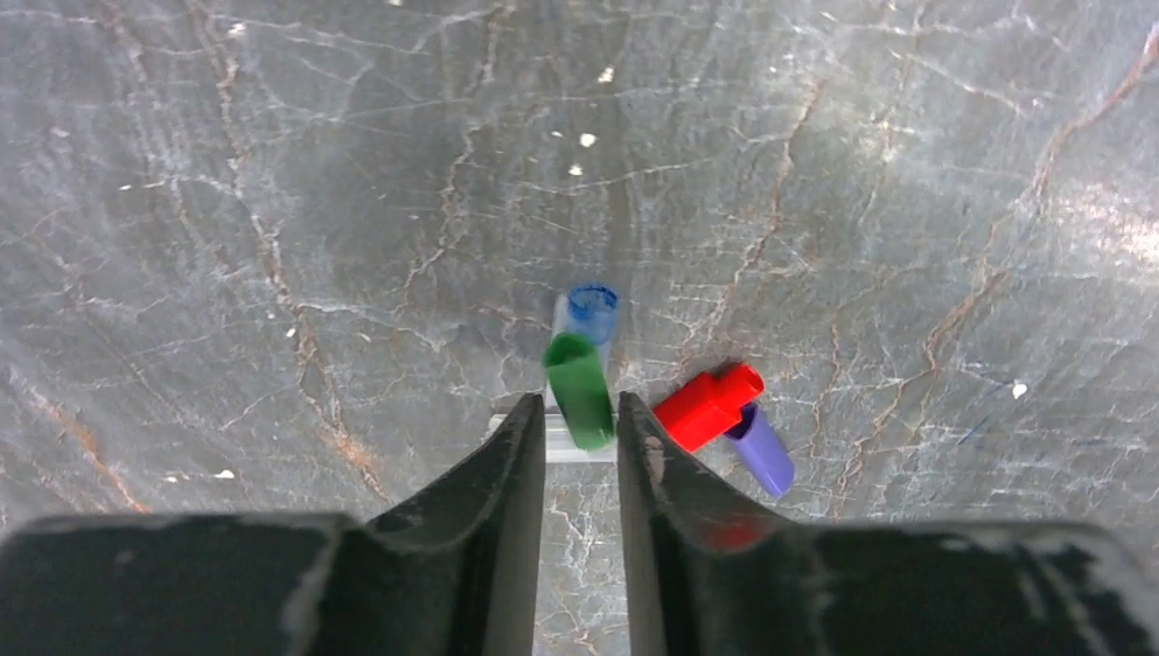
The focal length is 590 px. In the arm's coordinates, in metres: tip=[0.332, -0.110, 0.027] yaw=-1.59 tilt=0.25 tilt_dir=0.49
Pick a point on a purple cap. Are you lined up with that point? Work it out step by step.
Purple cap: at (760, 453)
Going straight down, the gripper lands at: (581, 403)
Gap right in the image: about 0.049 m
Gap up in the image: about -0.024 m
Image right, in the arm's axes = (cos(yaw), sin(yaw)) = (cos(-1.59), sin(-1.59)) = (-0.019, -1.000)
Image up, in the arm's axes = (-sin(yaw), cos(yaw)) = (1.000, -0.019)
Move = gap right * image right + gap up * image up = 0.049 * (-0.019, -1.000) + (-0.024) * (1.000, -0.019) = (-0.025, -0.049) m
Target = tip + move = (0.332, -0.110) + (-0.025, -0.049) = (0.307, -0.159) m
Distance to move = sqrt((-0.025)^2 + (-0.049)^2) = 0.055 m
Lined up (within 0.02 m)? 0.055 >= 0.02, so no
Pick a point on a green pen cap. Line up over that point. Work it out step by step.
Green pen cap: at (580, 390)
Going straight down, the gripper lands at: (581, 403)
Gap right in the image: about 0.002 m
Gap up in the image: about 0.016 m
Image right, in the arm's axes = (cos(yaw), sin(yaw)) = (cos(-1.59), sin(-1.59)) = (-0.019, -1.000)
Image up, in the arm's axes = (-sin(yaw), cos(yaw)) = (1.000, -0.019)
Move = gap right * image right + gap up * image up = 0.002 * (-0.019, -1.000) + 0.016 * (1.000, -0.019) = (0.016, -0.002) m
Target = tip + move = (0.332, -0.110) + (0.016, -0.002) = (0.348, -0.112) m
Distance to move = sqrt(0.016^2 + (-0.002)^2) = 0.016 m
Lined up already (within 0.02 m)? 0.016 < 0.02, so yes
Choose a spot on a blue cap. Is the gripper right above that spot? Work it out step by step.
Blue cap: at (591, 305)
Going straight down, the gripper lands at: (581, 403)
Gap right in the image: about 0.002 m
Gap up in the image: about 0.023 m
Image right, in the arm's axes = (cos(yaw), sin(yaw)) = (cos(-1.59), sin(-1.59)) = (-0.019, -1.000)
Image up, in the arm's axes = (-sin(yaw), cos(yaw)) = (1.000, -0.019)
Move = gap right * image right + gap up * image up = 0.002 * (-0.019, -1.000) + 0.023 * (1.000, -0.019) = (0.023, -0.002) m
Target = tip + move = (0.332, -0.110) + (0.023, -0.002) = (0.355, -0.112) m
Distance to move = sqrt(0.023^2 + (-0.002)^2) = 0.023 m
Lined up (within 0.02 m)? 0.023 >= 0.02, so no
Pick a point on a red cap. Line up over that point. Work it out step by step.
Red cap: at (705, 405)
Going straight down, the gripper lands at: (581, 403)
Gap right in the image: about 0.032 m
Gap up in the image: about -0.006 m
Image right, in the arm's axes = (cos(yaw), sin(yaw)) = (cos(-1.59), sin(-1.59)) = (-0.019, -1.000)
Image up, in the arm's axes = (-sin(yaw), cos(yaw)) = (1.000, -0.019)
Move = gap right * image right + gap up * image up = 0.032 * (-0.019, -1.000) + (-0.006) * (1.000, -0.019) = (-0.007, -0.032) m
Target = tip + move = (0.332, -0.110) + (-0.007, -0.032) = (0.325, -0.142) m
Distance to move = sqrt((-0.007)^2 + (-0.032)^2) = 0.033 m
Lined up already (within 0.02 m)? 0.033 >= 0.02, so no
